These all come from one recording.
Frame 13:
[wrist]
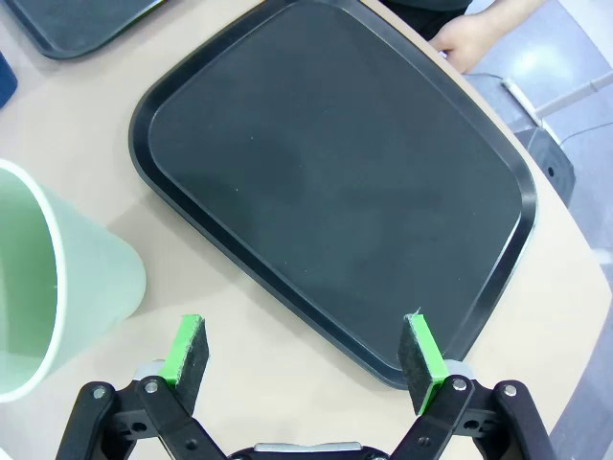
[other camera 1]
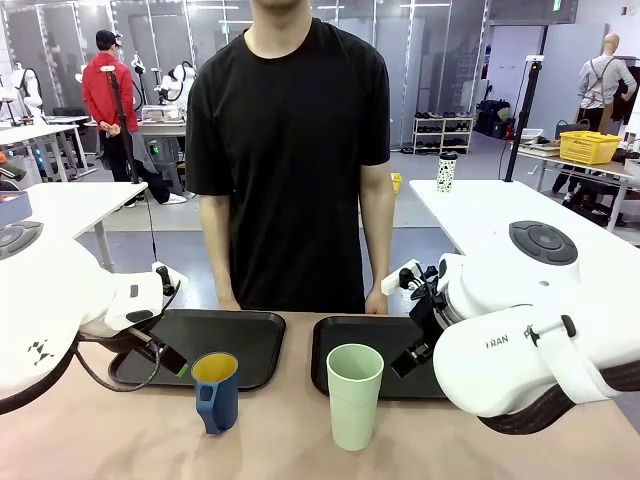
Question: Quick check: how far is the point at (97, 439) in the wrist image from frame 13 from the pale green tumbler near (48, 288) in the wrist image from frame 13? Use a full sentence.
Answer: A string stretched from the point at (97, 439) in the wrist image from frame 13 to the pale green tumbler near (48, 288) in the wrist image from frame 13 would measure 170 mm.

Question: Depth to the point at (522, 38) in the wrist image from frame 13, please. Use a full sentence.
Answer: The point at (522, 38) in the wrist image from frame 13 is at a depth of 1506 mm.

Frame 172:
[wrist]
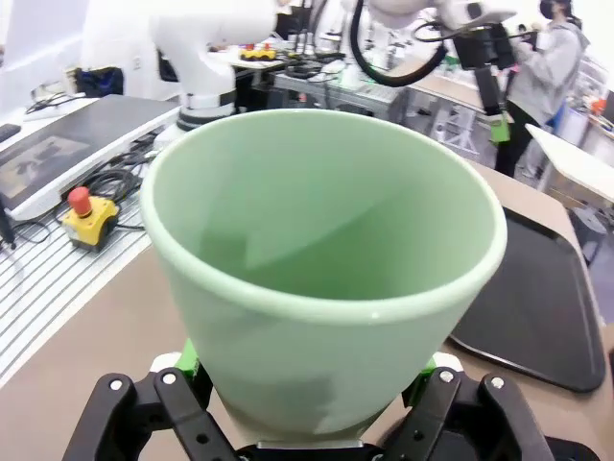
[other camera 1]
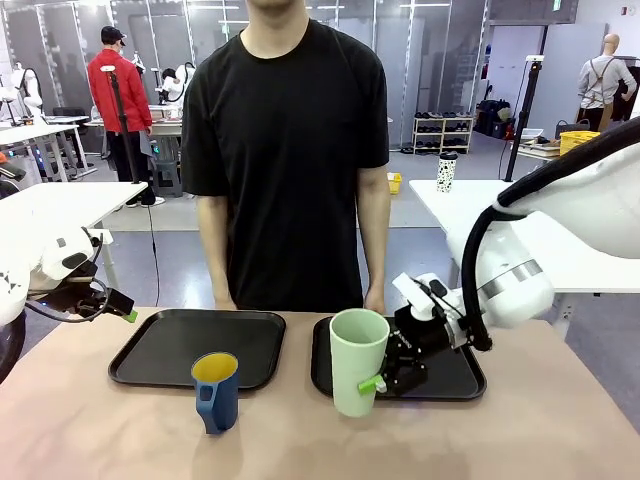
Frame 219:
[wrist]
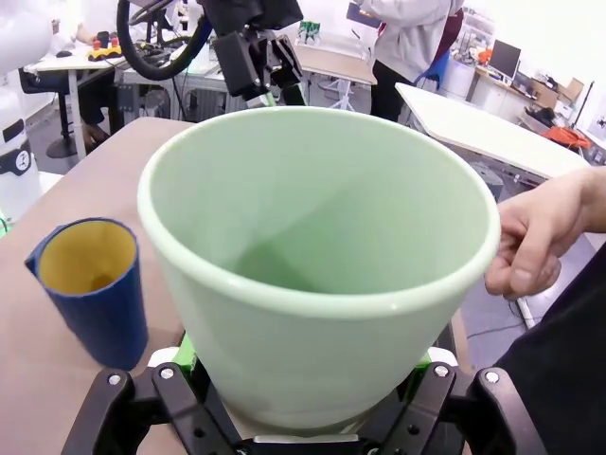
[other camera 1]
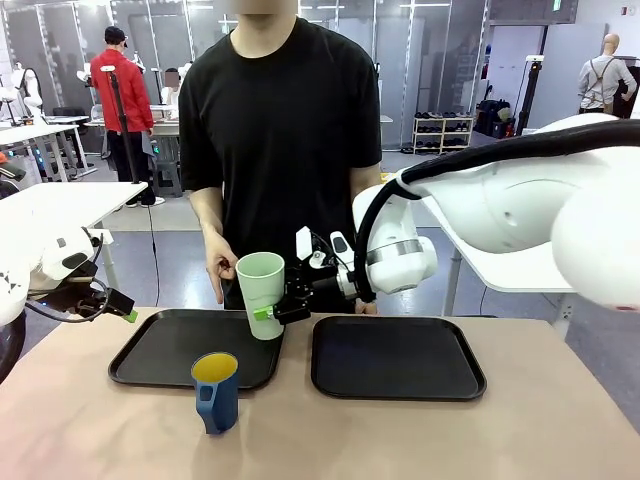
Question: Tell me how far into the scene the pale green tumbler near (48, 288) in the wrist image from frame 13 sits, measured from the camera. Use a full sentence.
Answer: The z-distance from the camera to the pale green tumbler near (48, 288) in the wrist image from frame 13 is 187 mm.

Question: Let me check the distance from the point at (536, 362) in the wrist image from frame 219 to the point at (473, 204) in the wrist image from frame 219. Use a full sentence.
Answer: The point at (536, 362) in the wrist image from frame 219 and the point at (473, 204) in the wrist image from frame 219 sit about 317 mm from each other.

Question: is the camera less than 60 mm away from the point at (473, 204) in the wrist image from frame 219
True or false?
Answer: false

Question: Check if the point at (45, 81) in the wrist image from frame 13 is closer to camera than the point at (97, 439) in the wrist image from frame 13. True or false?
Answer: false

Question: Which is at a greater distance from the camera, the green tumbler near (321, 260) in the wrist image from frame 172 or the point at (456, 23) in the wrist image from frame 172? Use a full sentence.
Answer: Depth comparison of the green tumbler near (321, 260) in the wrist image from frame 172 and the point at (456, 23) in the wrist image from frame 172: the farther is the point at (456, 23) in the wrist image from frame 172.

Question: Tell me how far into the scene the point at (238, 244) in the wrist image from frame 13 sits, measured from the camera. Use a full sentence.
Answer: The point at (238, 244) in the wrist image from frame 13 has a depth from the camera of 251 mm.

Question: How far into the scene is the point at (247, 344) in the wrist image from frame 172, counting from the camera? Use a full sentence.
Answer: The estimated depth of the point at (247, 344) in the wrist image from frame 172 from the camera is 62 mm.

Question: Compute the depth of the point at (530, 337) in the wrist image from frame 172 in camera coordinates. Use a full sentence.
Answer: The scene depth at the point at (530, 337) in the wrist image from frame 172 is 338 mm.

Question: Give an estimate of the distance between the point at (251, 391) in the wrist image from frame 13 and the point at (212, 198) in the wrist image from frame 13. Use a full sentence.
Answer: A string stretched from the point at (251, 391) in the wrist image from frame 13 to the point at (212, 198) in the wrist image from frame 13 would measure 150 mm.

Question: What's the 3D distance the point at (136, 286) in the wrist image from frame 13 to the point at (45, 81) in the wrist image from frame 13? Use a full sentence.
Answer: Measured in 3D, the distance from the point at (136, 286) in the wrist image from frame 13 to the point at (45, 81) in the wrist image from frame 13 is 221 mm.

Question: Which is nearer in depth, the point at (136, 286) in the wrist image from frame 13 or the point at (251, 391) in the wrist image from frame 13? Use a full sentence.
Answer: Between the point at (136, 286) in the wrist image from frame 13 and the point at (251, 391) in the wrist image from frame 13, the lens is nearest to the point at (136, 286) in the wrist image from frame 13.

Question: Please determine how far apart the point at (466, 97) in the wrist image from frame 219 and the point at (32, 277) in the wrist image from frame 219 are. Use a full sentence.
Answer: The point at (466, 97) in the wrist image from frame 219 and the point at (32, 277) in the wrist image from frame 219 sit about 4093 mm from each other.

